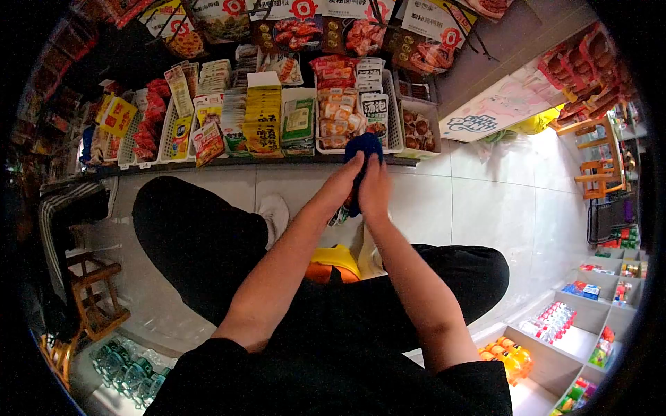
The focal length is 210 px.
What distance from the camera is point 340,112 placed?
1.750ft

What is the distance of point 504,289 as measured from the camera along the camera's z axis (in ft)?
0.953

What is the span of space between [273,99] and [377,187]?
1.145 ft

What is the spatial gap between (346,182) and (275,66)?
445 millimetres

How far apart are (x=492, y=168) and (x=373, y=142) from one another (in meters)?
0.898

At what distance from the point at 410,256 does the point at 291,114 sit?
1.543 ft

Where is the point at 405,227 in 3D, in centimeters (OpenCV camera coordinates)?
(28.3, 9.7, 75.8)

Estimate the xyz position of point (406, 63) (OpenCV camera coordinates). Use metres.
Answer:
(0.218, -0.392, 0.487)

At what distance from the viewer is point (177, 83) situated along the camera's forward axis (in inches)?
18.57

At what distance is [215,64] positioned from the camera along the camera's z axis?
0.473m

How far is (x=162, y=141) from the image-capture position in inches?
20.22

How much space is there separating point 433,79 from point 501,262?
595 millimetres

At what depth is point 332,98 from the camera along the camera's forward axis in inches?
20.91

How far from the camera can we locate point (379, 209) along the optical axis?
1.118 ft

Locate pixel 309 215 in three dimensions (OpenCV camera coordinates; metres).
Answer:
(-0.032, 0.023, 0.329)

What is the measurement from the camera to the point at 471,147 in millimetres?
817

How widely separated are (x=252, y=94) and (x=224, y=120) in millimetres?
101

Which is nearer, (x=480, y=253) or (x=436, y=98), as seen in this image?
(x=480, y=253)

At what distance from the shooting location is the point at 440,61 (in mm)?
441
